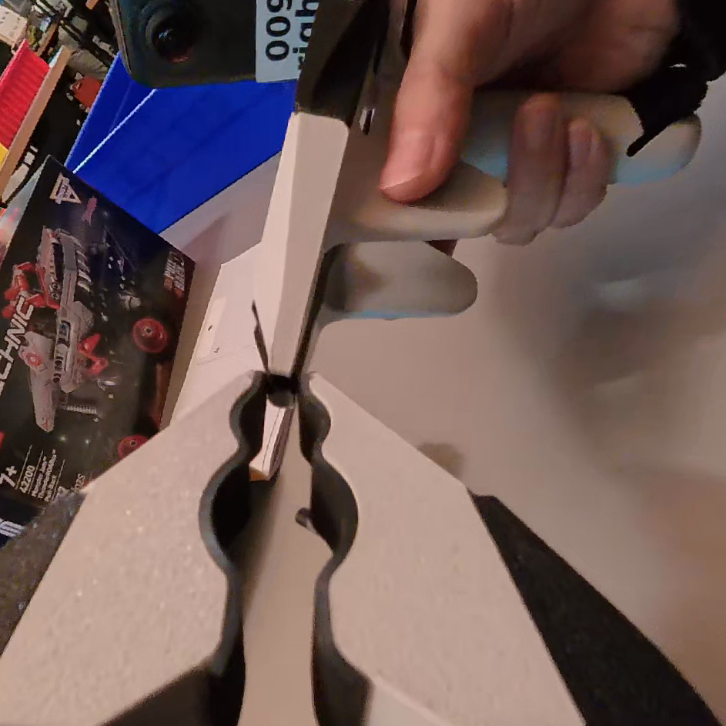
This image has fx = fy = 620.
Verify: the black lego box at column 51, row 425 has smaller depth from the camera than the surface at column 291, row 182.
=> No.
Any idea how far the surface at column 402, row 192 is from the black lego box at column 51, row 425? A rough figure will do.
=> 12 inches.
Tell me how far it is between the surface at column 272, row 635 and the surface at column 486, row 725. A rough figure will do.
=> 9 inches.
